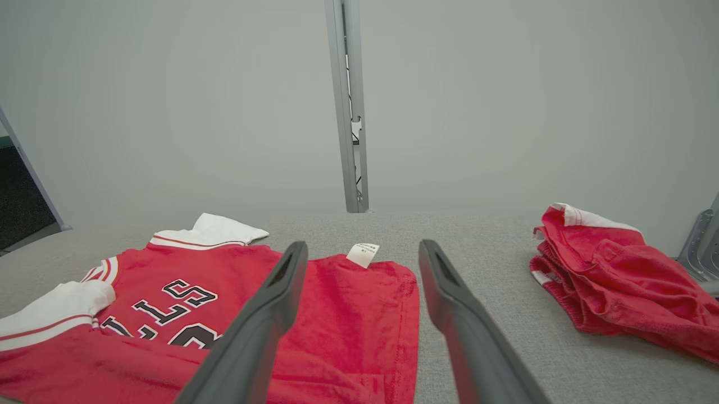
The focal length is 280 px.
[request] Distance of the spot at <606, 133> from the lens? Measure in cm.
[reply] It's about 66.9 cm away.
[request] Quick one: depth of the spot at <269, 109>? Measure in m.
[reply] Around 0.713 m.
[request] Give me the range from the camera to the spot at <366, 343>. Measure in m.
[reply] Approximately 0.227 m.
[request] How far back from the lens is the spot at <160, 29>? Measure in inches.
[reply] Maybe 25.5 in.
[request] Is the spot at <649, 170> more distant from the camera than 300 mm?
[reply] yes
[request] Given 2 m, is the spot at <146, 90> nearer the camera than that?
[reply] yes
